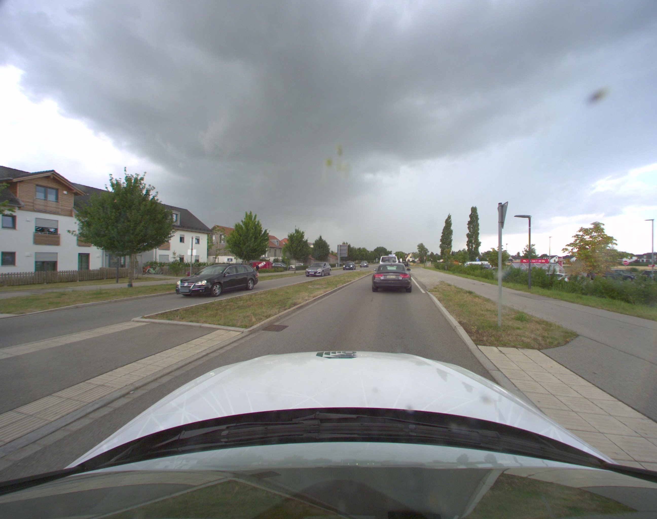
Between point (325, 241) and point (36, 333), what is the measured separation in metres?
44.6

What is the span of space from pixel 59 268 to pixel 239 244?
15.8m

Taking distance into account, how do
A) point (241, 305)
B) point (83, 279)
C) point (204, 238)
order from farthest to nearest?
point (204, 238) → point (83, 279) → point (241, 305)

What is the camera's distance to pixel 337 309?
306 inches

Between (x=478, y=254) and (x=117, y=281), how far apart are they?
253 feet

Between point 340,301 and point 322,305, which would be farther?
point 340,301

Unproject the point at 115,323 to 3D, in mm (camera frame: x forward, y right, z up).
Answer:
(6115, -5407, -1617)

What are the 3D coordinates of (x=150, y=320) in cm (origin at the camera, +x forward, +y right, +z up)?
(608, -453, -154)

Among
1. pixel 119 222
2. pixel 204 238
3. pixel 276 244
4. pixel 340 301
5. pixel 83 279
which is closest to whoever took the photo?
pixel 340 301

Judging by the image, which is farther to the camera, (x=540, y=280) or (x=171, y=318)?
(x=540, y=280)

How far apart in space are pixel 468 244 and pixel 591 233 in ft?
188

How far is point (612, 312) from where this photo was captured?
7294 mm

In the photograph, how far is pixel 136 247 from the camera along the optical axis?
14.3 m

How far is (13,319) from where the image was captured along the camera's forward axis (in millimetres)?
6654

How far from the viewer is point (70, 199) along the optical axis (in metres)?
23.0

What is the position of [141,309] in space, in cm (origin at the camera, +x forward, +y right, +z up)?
(809, -630, -167)

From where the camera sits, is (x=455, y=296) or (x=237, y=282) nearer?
(x=455, y=296)

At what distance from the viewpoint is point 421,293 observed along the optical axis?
10.9 m

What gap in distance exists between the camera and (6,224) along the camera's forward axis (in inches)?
766

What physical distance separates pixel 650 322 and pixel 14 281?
31889mm

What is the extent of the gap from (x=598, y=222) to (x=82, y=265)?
141 feet

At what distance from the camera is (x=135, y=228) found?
13.7 metres

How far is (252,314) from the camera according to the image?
22.3 ft
